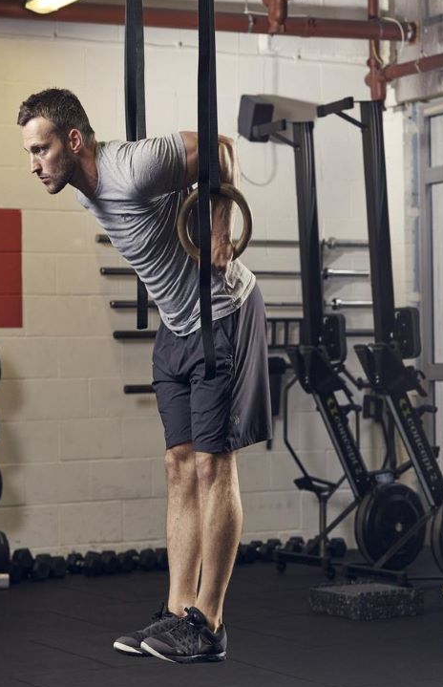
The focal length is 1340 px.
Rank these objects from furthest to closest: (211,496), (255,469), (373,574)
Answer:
(255,469) → (373,574) → (211,496)

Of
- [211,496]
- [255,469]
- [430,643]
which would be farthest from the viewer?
[255,469]

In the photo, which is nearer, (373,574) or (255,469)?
(373,574)

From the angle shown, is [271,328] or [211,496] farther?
[271,328]

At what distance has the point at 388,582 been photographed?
21.0 ft

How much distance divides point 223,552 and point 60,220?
5.01 metres

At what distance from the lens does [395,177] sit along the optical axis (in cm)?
809

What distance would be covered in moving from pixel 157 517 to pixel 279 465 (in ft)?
2.64

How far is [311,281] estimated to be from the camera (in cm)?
688

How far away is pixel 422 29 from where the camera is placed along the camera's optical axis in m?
7.90

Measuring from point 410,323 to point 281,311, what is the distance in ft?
4.28

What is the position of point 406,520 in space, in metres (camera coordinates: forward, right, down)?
(6.83, 0.94, 0.90)

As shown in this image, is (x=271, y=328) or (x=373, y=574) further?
(x=271, y=328)

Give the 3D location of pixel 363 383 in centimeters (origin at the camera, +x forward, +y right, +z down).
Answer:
(704, 74, 21)

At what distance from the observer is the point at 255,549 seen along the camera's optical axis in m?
7.48

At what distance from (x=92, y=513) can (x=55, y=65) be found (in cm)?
244

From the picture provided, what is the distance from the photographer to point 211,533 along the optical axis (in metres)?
2.43

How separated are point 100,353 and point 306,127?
5.46 feet

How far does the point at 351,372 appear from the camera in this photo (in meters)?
8.00

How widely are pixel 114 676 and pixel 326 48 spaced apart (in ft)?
14.6

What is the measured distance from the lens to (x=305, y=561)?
7.02m

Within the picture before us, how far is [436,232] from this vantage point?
805 cm

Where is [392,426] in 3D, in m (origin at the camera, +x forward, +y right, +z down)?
(7.67, 0.98, 0.47)
